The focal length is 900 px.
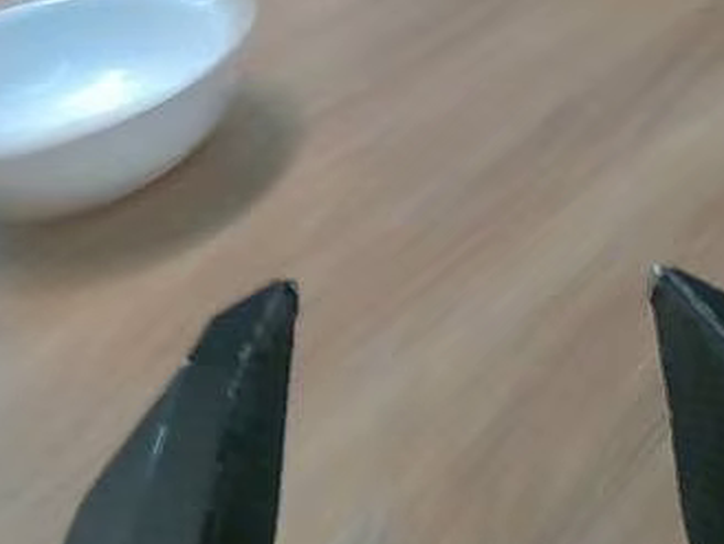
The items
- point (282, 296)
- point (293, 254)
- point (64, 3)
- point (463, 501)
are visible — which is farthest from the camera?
point (64, 3)

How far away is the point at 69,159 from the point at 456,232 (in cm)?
13.5

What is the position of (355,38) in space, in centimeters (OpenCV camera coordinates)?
(-0.3, -11.8, 44.8)

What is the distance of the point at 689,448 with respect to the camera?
9.5cm

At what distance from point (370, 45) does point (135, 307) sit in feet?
0.656

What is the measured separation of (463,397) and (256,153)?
0.161 meters

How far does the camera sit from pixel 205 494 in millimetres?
73

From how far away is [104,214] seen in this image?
1.143 ft

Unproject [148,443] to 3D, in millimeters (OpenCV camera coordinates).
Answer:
(-18, 14, 78)

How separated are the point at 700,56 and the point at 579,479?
0.235 meters

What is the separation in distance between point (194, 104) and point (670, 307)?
0.839 ft

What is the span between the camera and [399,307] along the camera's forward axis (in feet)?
0.936

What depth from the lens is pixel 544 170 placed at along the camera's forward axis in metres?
0.333

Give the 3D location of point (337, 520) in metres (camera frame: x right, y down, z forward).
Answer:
(-0.006, 0.061, 0.229)

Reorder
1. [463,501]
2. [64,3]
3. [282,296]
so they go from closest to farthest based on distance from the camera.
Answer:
[282,296] → [463,501] → [64,3]

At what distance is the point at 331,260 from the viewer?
309 millimetres

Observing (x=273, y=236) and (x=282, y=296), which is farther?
(x=273, y=236)

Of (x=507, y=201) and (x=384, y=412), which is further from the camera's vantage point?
(x=507, y=201)

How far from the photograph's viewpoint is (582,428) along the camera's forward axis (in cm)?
23.8

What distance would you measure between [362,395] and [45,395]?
3.86 inches

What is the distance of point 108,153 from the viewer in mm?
314

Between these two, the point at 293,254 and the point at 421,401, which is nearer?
the point at 421,401

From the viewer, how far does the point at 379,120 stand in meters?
0.379
